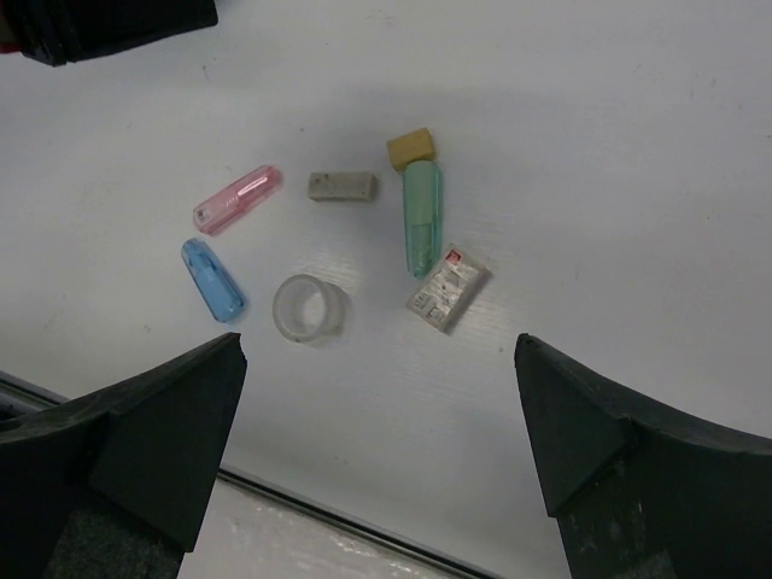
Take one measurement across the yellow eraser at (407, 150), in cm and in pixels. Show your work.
Actual size ≈ 3.3 cm
Opposite edges: (390, 157), (432, 142)
Size in the image = √((432 - 390)² + (157 - 142)²) = 45 px
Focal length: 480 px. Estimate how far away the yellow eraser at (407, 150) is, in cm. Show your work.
Depth = focal length × actual size / size in the image = 480 × 3.3 / 45 = 35.2 cm
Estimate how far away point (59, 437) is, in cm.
7.1
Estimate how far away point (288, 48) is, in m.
0.420
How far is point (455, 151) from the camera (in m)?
0.349
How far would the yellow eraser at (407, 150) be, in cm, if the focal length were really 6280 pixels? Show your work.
Depth = focal length × actual size / size in the image = 6280 × 3.3 / 45 = 460.5 cm
